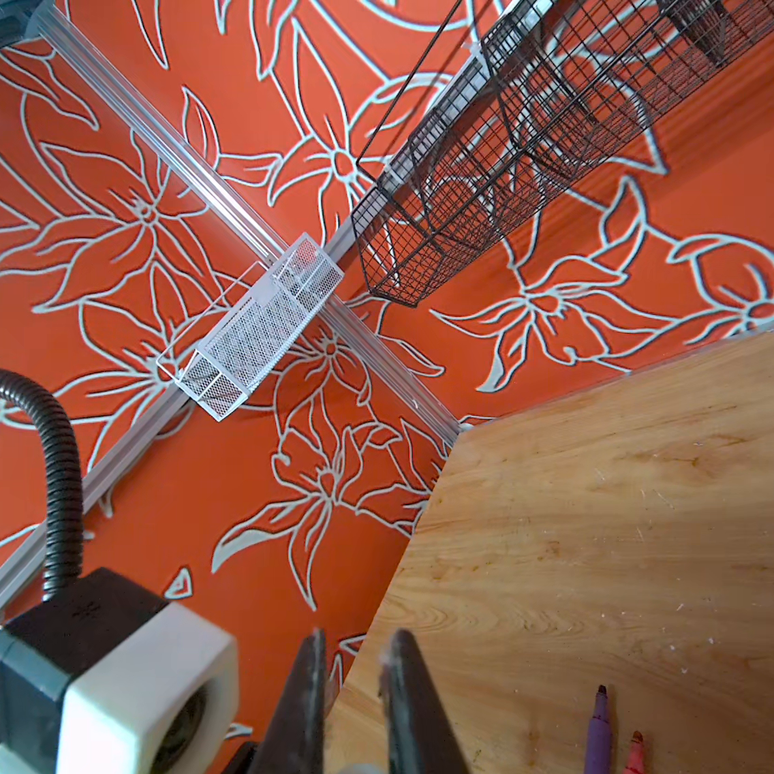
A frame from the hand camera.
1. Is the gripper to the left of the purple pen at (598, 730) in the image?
yes
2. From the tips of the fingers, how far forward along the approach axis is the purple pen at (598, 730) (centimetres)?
13.5 centimetres
